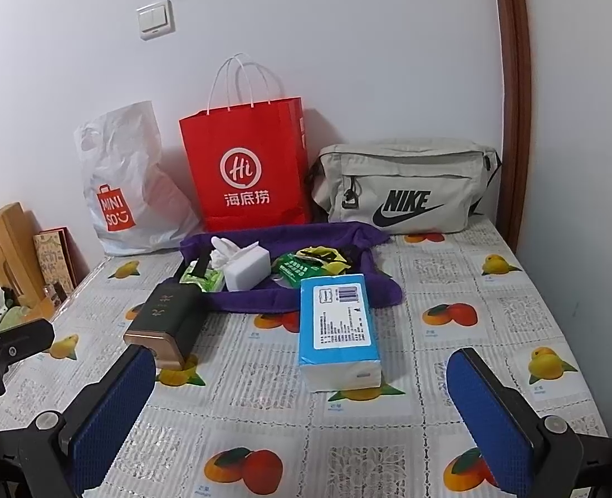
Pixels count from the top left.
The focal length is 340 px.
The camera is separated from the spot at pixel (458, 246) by 62.2 centimeters.
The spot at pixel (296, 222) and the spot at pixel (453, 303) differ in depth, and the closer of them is the spot at pixel (453, 303).
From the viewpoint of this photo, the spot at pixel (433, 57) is 63.3 centimeters away.
